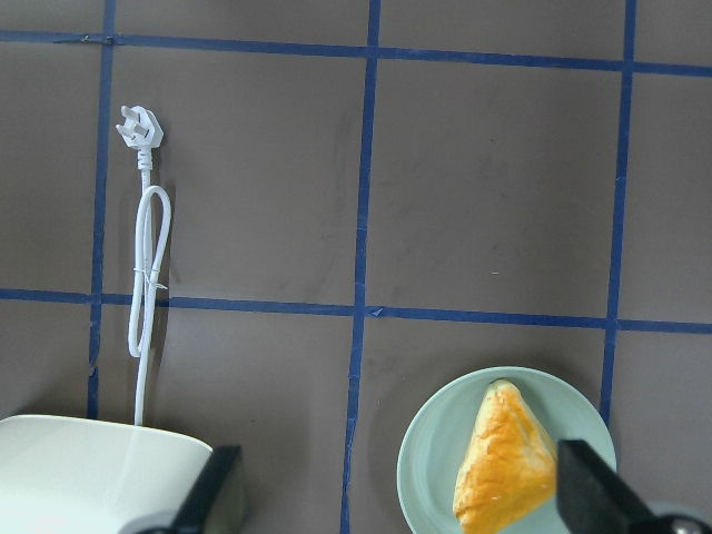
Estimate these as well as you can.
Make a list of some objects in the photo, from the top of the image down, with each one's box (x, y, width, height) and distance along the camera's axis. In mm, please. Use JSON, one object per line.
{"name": "light green plate", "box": [397, 367, 218, 167], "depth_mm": 481}
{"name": "bread pastry", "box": [453, 379, 103, 155], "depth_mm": 440}
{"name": "white appliance", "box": [0, 415, 212, 119], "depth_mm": 374}

